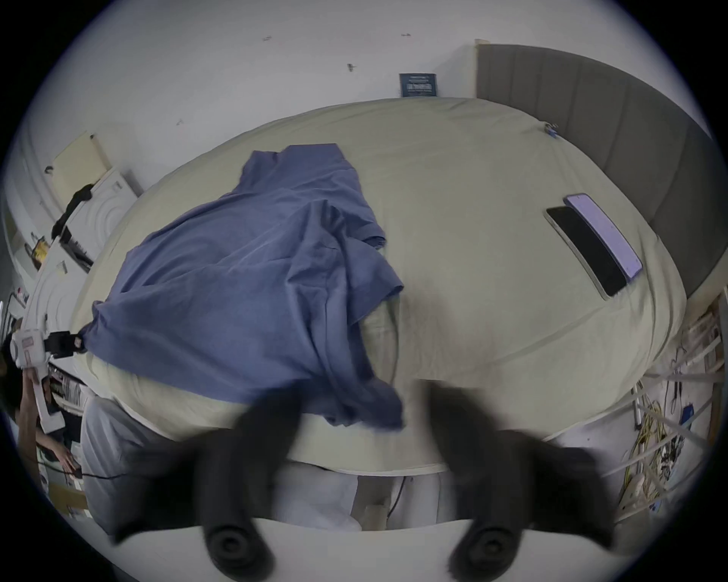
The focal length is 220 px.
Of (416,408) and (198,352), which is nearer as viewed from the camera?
(416,408)

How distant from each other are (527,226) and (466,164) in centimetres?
14.2

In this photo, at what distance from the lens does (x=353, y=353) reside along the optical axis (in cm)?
16.8

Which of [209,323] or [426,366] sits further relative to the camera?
[209,323]

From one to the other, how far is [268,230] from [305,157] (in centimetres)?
18.5

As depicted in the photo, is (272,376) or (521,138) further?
(521,138)

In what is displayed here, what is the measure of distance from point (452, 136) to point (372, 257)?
354 millimetres

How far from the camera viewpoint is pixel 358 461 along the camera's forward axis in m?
0.121

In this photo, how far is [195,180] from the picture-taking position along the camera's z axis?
18.82 inches

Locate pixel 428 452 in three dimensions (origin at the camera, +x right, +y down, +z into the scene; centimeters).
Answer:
(4.4, 11.0, 11.7)

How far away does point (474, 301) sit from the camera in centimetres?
16.7

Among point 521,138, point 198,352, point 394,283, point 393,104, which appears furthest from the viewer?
point 393,104

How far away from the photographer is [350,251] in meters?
0.188

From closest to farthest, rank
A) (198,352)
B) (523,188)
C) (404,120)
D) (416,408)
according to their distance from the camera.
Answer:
(416,408), (198,352), (523,188), (404,120)

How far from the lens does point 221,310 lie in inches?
8.88

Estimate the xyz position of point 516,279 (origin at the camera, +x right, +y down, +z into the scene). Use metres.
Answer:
(0.143, -0.011, 0.170)

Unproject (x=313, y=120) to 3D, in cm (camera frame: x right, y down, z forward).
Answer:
(-16.6, -56.2, 54.9)

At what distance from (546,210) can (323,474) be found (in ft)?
1.238

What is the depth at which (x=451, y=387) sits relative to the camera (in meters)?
0.135

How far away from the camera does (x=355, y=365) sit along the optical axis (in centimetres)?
16.6

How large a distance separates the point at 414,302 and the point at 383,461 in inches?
4.95

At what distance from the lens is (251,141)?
56.6cm

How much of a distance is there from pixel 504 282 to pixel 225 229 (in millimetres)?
361
